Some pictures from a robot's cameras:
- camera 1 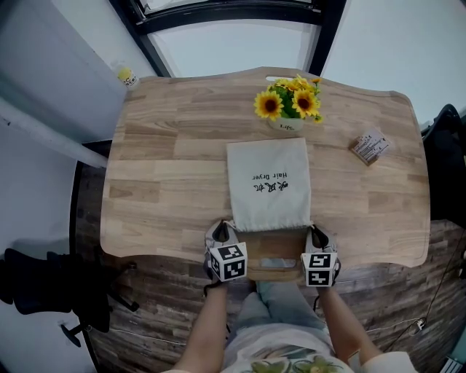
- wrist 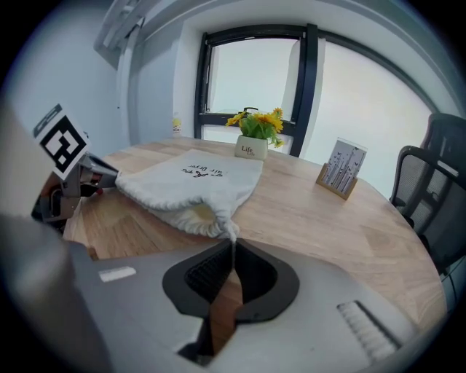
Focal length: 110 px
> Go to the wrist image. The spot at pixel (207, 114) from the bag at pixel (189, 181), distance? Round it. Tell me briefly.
Around 0.99 metres.
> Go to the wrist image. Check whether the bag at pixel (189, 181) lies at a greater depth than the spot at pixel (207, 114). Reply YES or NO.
NO
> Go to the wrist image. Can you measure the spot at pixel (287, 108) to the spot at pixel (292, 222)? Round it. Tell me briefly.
Around 0.90 metres, point to point.
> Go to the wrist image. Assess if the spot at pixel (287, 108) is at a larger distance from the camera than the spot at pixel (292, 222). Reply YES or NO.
YES
